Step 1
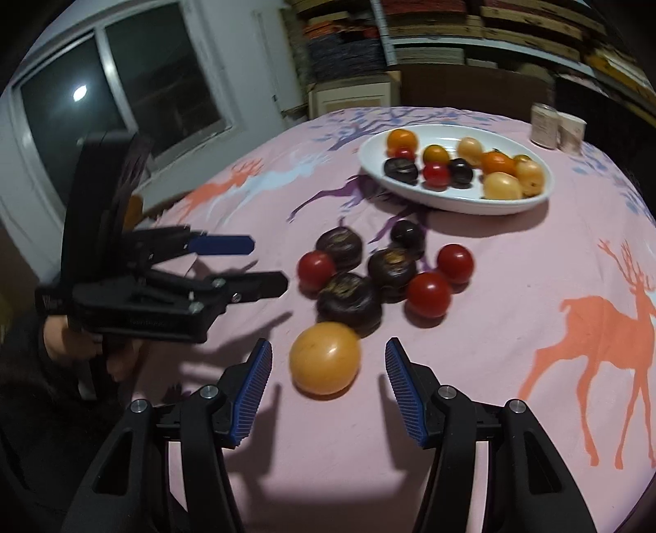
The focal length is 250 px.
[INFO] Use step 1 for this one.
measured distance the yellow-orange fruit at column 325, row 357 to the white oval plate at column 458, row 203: 168 millimeters
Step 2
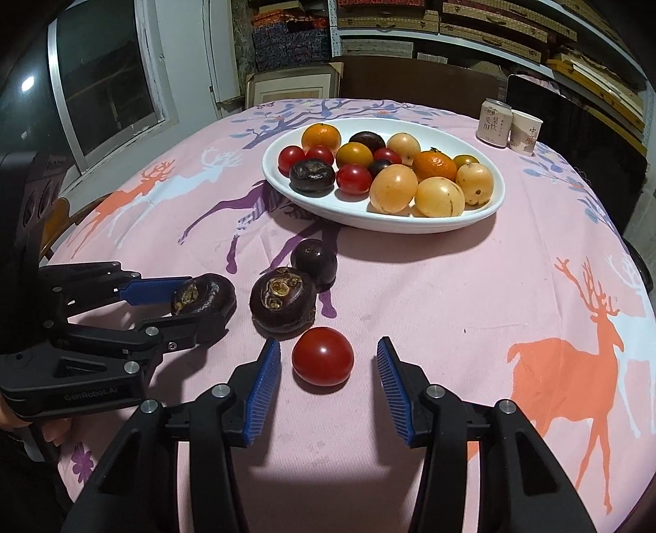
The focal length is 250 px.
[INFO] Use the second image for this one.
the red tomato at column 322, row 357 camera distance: 113 millimeters
